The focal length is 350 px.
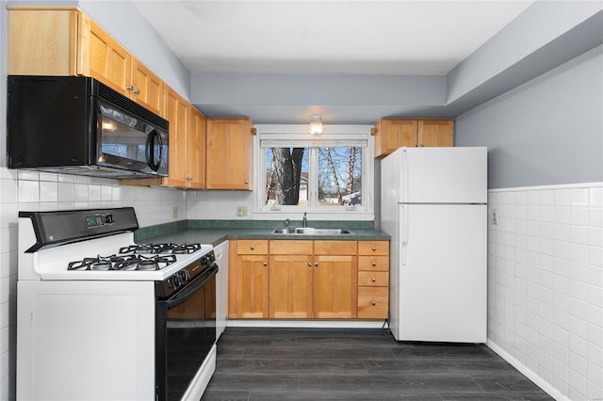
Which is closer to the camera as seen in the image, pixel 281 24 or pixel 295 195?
pixel 281 24

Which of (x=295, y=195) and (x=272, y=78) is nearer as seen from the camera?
(x=272, y=78)

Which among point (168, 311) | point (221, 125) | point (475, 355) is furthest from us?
point (221, 125)

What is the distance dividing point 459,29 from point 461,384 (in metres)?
2.34

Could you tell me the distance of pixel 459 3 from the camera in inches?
79.1

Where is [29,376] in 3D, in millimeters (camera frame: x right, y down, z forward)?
(-1197, 774, 1539)

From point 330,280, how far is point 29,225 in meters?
2.30

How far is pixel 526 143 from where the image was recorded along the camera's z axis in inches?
96.5

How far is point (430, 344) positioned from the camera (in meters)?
2.93

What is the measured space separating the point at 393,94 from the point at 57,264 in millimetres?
2727

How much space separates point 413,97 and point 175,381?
2.77m

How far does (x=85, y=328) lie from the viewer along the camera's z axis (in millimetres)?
1526

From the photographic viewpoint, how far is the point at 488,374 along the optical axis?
244 centimetres

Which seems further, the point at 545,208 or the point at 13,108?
the point at 545,208

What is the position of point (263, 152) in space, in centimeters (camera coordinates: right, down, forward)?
(-43, -54, 391)

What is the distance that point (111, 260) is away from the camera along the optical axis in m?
1.76

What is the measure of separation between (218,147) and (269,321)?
177 cm

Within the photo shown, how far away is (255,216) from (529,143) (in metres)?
2.61

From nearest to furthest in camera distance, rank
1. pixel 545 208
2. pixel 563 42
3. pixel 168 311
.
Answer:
pixel 168 311
pixel 563 42
pixel 545 208

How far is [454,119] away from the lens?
139 inches

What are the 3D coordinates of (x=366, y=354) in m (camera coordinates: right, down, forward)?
(0.51, 1.20, 2.73)

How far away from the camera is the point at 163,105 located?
2463 mm

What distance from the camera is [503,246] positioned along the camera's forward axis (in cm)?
269
